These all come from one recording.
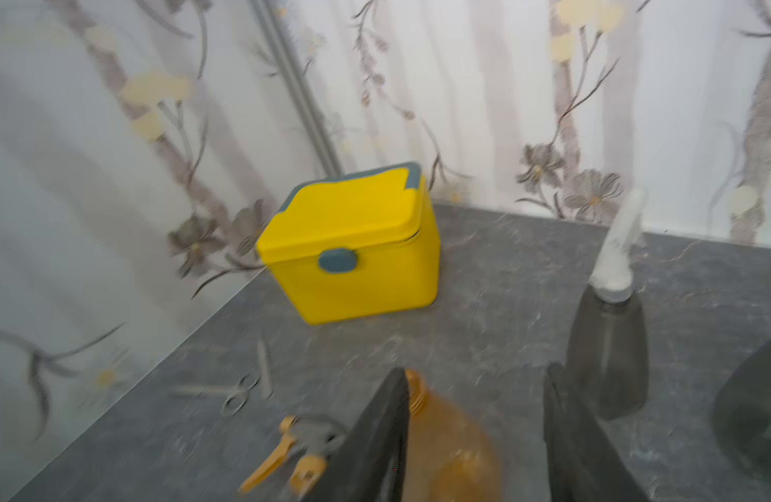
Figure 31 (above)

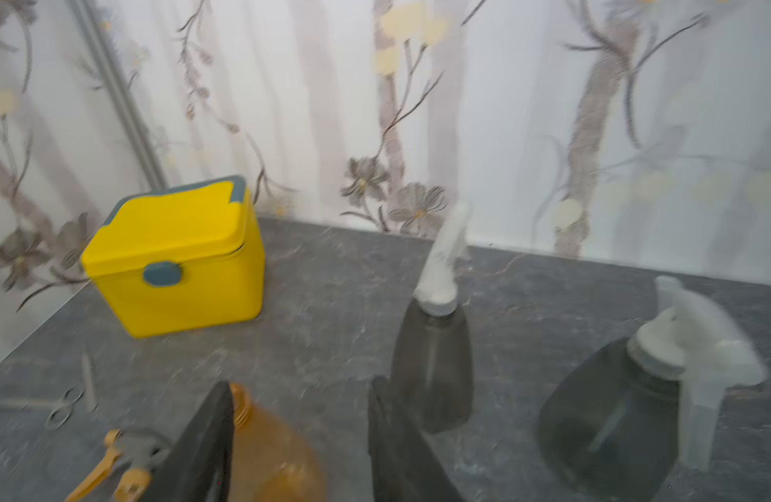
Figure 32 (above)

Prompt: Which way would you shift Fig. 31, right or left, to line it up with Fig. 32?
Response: left

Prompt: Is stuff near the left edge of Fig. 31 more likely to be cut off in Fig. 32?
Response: yes

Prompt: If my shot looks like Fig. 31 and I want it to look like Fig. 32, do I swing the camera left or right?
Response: right

